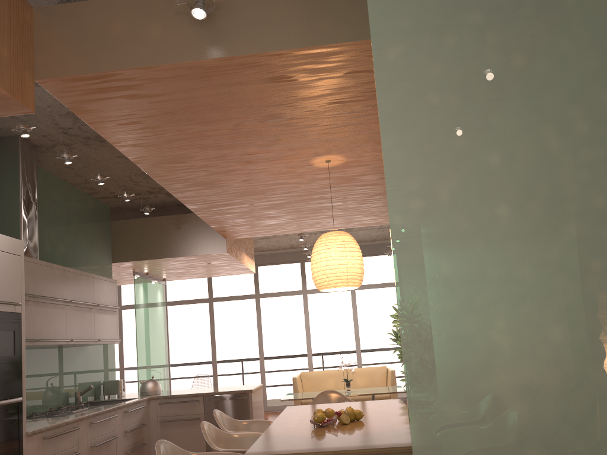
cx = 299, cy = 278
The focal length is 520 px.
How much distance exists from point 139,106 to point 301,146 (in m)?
1.23

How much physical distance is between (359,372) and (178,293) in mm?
4366

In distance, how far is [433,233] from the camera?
133 centimetres

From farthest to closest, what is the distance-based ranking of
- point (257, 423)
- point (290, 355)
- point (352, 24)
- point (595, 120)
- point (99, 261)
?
1. point (290, 355)
2. point (99, 261)
3. point (257, 423)
4. point (352, 24)
5. point (595, 120)

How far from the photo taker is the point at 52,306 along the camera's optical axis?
4759 mm

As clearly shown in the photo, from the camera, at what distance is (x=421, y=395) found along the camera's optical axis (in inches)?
50.7

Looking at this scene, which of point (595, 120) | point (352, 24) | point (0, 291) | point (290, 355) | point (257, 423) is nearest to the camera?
point (595, 120)

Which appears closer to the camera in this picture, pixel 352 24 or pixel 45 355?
pixel 352 24

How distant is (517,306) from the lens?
1.29m

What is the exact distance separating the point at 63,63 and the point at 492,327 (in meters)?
2.47

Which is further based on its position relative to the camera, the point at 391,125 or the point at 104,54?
the point at 104,54

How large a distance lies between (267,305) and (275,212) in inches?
224

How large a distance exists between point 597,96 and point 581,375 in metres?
0.71

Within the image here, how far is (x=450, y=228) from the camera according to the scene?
4.36 ft

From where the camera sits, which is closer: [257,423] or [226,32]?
[226,32]

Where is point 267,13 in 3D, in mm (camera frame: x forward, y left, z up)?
(2579, 157, 1307)

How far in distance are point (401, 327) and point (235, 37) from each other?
191 centimetres

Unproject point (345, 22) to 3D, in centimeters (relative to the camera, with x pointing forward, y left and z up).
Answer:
(254, -22, 124)

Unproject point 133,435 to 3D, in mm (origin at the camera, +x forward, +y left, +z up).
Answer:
(5480, 1746, -1650)

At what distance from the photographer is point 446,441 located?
4.17 ft

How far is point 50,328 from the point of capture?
4.69 m

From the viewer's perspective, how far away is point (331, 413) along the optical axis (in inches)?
148

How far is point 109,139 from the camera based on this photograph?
3.44m
